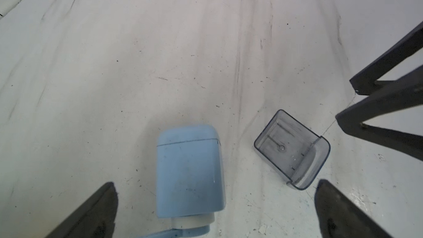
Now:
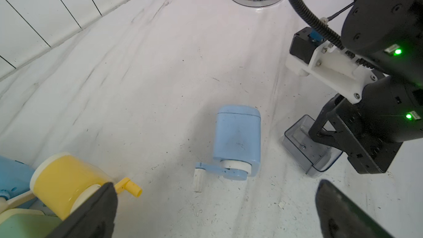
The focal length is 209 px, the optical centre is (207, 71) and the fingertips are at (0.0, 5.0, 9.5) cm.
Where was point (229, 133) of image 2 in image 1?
[175, 175]
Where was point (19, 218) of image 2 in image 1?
out of view
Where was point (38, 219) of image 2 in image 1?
out of view
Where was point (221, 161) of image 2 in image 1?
[170, 220]
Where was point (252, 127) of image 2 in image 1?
[206, 159]
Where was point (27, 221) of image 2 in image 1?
out of view
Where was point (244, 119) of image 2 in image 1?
[193, 148]
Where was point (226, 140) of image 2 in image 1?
[171, 188]
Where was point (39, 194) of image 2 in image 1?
out of view
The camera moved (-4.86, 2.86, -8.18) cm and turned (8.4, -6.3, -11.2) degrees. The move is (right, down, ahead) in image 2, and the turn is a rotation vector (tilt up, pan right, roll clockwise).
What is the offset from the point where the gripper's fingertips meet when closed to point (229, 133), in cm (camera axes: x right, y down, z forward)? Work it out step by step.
Match in image 1: (175, 175)
Lens distortion: small
With the camera's turn undone = (175, 175) rotated by (-8.4, 6.3, 11.2) degrees = (172, 207)
Disparity in y = 207 - 133 = 74 px
Pixels from centre = 207 - 71 = 136 px
Depth = (focal length * move down - pixels from centre * move ahead) / disparity = (209 * 2.86 - 136 * (-8.18)) / 74 = (597.74 - (-1112.48)) / 74 = 1710.22 / 74 = 23.1 cm
Right of the camera ≈ 2.4 cm
Down from the camera ≈ 6.4 cm
Offset = (right, down, depth) - fingertips = (2.4, 6.4, 23.1) - (0.0, 5.0, 9.5) = (2.4, 1.4, 13.6) cm
Between the fingers? no
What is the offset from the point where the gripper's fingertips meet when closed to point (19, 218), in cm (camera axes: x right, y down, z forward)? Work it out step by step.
Match in image 1: out of view, so can't triangulate
Depth ≈ 20.6 cm
Right of the camera ≈ -18.7 cm
Down from the camera ≈ 13.5 cm
Offset = (right, down, depth) - fingertips = (-18.7, 13.5, 20.6) - (0.0, 5.0, 9.5) = (-18.7, 8.5, 11.1) cm
Between the fingers? no
